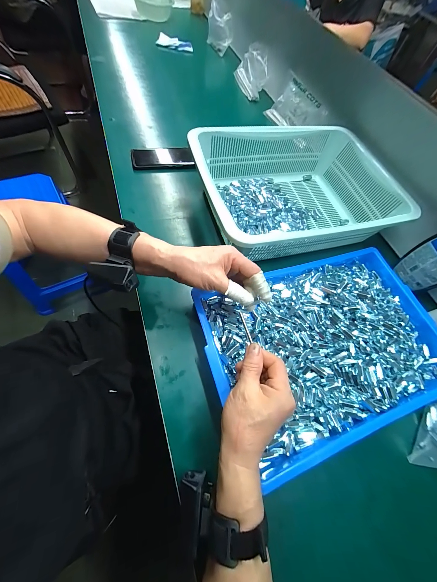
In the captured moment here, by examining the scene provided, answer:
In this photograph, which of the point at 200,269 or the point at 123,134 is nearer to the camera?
the point at 200,269

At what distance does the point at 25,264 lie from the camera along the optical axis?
110.0 cm

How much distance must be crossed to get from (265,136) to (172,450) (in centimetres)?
64.4

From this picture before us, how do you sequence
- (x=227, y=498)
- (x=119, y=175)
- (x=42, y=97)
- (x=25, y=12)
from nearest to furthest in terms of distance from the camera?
1. (x=227, y=498)
2. (x=119, y=175)
3. (x=42, y=97)
4. (x=25, y=12)

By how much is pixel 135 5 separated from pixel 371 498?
1.80 metres

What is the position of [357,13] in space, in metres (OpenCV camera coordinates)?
(0.757, -1.510, 1.213)

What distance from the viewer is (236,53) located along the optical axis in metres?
0.98

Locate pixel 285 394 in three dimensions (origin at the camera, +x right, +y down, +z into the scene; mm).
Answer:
(75, 118, 253)

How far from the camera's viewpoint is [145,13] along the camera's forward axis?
3.255 ft

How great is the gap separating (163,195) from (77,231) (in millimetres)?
278

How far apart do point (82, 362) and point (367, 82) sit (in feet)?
3.07

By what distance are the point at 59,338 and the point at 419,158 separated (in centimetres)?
94.1

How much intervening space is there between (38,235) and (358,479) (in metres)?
0.62

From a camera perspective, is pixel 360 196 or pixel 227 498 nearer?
pixel 227 498

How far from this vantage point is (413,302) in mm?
442

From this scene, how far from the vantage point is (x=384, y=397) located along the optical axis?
0.34 m

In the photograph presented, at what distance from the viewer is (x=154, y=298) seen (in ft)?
1.33

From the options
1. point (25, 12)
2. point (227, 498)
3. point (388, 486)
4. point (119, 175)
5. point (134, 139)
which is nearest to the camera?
point (227, 498)

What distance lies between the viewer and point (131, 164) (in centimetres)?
55.8

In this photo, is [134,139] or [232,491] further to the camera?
[134,139]

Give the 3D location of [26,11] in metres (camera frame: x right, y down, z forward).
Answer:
(-1.151, -1.675, 1.337)

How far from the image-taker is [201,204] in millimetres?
530

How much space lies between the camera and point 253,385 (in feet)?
0.86
